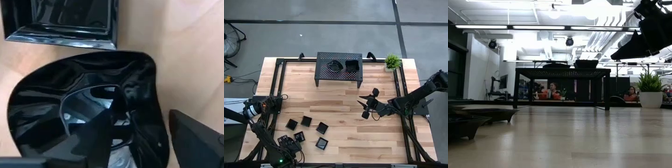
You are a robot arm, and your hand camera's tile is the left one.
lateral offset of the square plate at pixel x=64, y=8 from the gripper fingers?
Left by 44 millimetres

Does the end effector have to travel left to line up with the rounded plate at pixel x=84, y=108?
Yes

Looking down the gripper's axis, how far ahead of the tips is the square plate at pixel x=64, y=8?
15 millimetres

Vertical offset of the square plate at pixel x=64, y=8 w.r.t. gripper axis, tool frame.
Up by 60 millimetres

